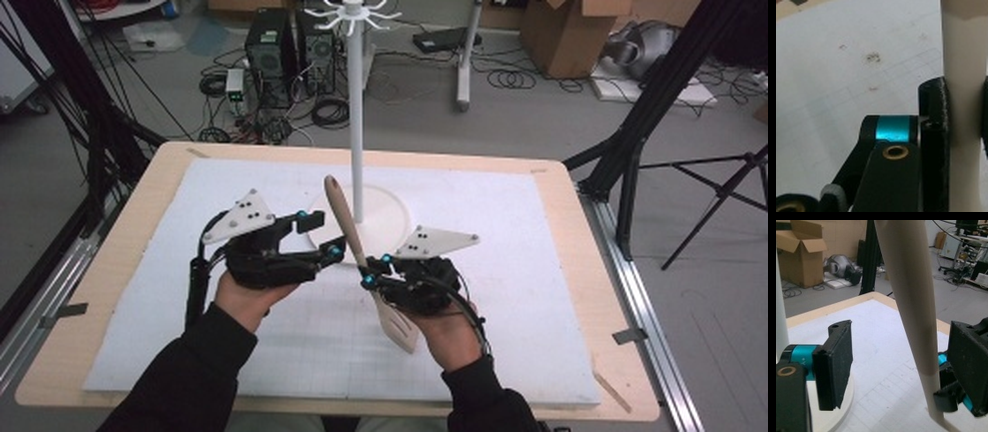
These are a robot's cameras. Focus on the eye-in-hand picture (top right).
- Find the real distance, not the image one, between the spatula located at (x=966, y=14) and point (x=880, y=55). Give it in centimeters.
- roughly 32 centimeters
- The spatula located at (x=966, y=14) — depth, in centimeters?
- roughly 7 centimeters
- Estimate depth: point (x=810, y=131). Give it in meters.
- roughly 0.33 meters
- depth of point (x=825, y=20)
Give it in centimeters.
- roughly 47 centimeters
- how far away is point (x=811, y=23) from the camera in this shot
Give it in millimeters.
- roughly 467 millimeters
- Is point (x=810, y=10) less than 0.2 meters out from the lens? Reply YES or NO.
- NO
